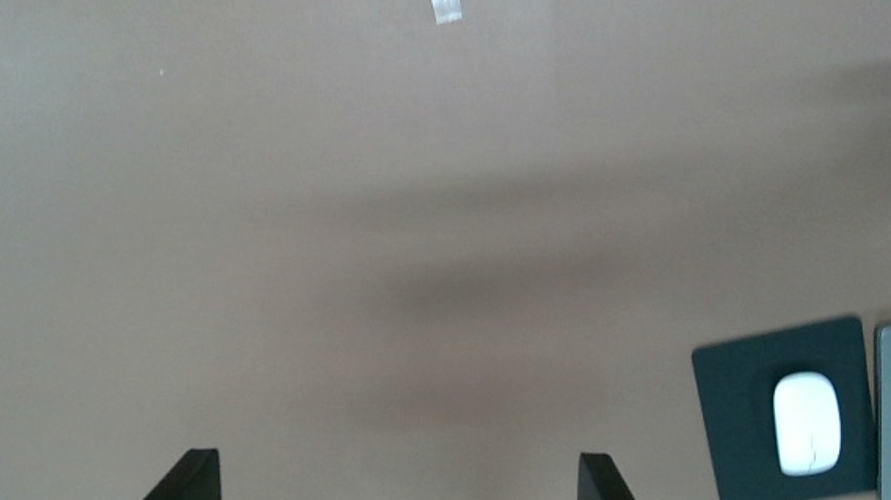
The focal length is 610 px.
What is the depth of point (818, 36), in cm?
52.0
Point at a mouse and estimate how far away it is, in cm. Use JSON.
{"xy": [805, 405], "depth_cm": 59.9}
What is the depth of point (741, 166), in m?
0.56
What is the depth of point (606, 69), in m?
0.54
